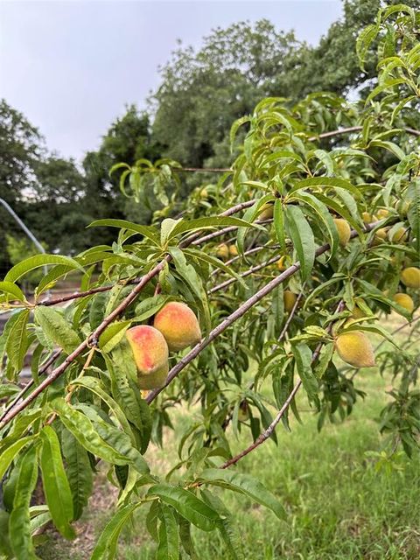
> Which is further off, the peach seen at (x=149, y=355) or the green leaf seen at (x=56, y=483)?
The peach
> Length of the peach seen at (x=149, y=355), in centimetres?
6.8 cm
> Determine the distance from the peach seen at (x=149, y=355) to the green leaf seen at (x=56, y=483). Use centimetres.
17.2 cm
